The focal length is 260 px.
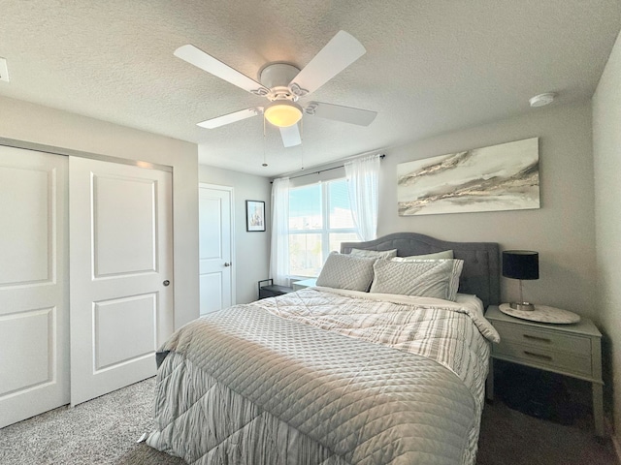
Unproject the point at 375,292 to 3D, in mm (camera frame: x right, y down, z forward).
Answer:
(595, 542, 2367)

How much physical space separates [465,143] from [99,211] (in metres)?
3.42

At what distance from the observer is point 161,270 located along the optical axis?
2596mm

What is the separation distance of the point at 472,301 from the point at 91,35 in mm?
2990

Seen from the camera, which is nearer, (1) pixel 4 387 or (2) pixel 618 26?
(2) pixel 618 26

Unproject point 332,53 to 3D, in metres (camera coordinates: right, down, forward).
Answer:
(0.09, -0.78, 1.13)

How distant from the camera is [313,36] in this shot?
132 cm

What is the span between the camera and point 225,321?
1.62 m

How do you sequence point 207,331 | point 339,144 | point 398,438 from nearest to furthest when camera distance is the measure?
point 398,438 < point 207,331 < point 339,144

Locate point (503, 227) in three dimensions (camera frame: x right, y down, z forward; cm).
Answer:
(177, -5, 239)

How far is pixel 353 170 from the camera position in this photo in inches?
133

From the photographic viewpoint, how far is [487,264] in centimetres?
238

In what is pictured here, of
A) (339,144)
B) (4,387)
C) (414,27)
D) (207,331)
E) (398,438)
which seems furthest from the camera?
(339,144)

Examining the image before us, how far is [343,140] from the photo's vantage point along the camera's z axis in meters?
2.88

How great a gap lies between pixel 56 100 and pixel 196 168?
117 centimetres

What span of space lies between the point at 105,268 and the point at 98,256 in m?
0.12

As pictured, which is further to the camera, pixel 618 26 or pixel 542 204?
pixel 542 204

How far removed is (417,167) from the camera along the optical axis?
2875 mm

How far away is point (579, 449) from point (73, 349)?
355 centimetres

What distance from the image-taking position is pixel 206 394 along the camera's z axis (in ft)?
4.49

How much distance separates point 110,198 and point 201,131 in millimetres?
1006

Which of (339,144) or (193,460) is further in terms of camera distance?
(339,144)

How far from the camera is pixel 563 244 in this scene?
212 centimetres
